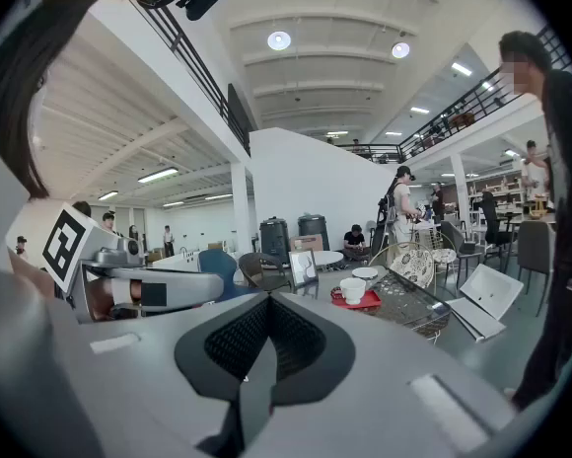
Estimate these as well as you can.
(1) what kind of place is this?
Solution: a big indoor workspace with a high ceiling
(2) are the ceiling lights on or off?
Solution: at least some of them are on.
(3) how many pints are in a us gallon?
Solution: 8 pints
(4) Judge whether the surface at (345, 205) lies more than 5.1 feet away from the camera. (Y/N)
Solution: Y
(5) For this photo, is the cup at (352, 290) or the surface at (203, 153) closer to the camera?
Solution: Pretty sure it's the cup at (352, 290).
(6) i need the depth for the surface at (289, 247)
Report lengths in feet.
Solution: The depth is 10.3 feet.
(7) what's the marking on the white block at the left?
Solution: a black and white square marker pattern
